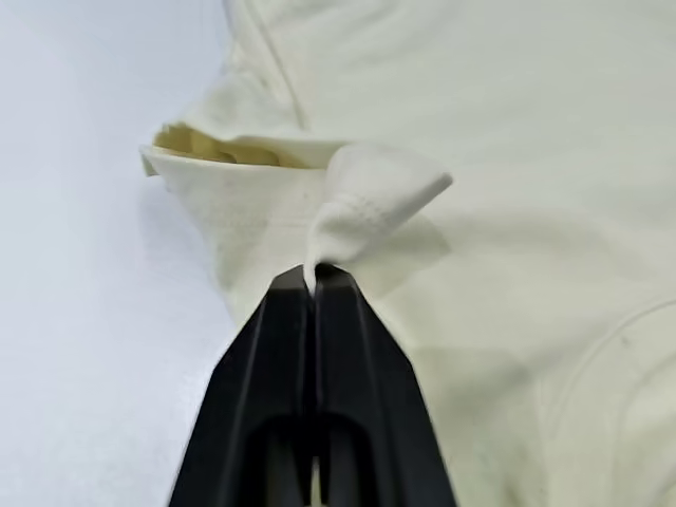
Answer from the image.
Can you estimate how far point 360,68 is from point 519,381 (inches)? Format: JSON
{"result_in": 6.8}
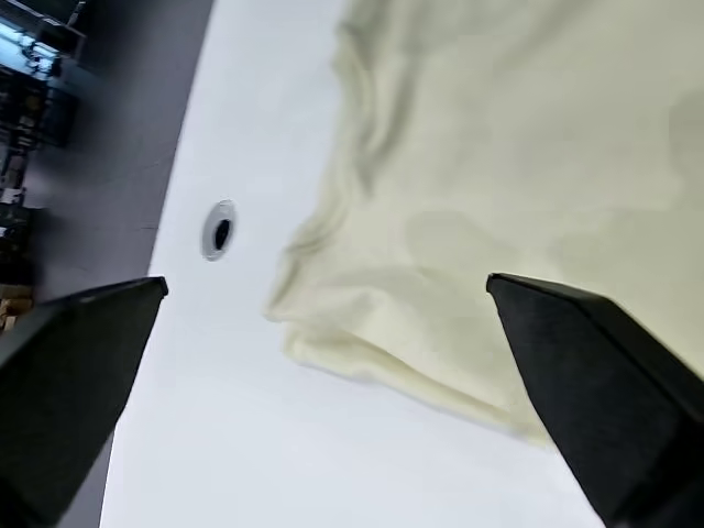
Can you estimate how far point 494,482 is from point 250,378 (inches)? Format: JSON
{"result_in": 7.8}
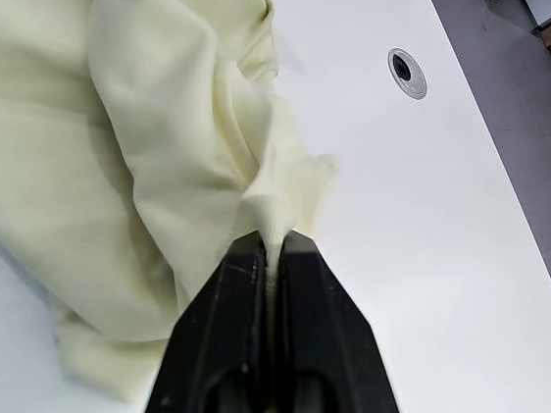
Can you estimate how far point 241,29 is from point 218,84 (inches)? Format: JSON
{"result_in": 3.0}
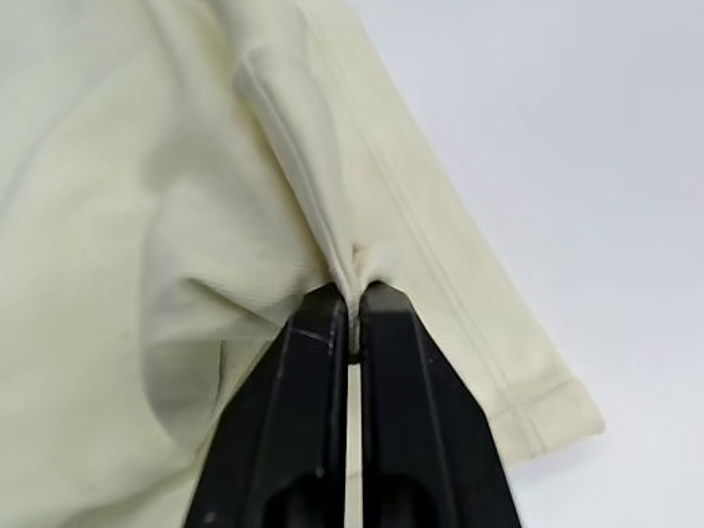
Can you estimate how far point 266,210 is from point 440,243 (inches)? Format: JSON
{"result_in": 2.3}
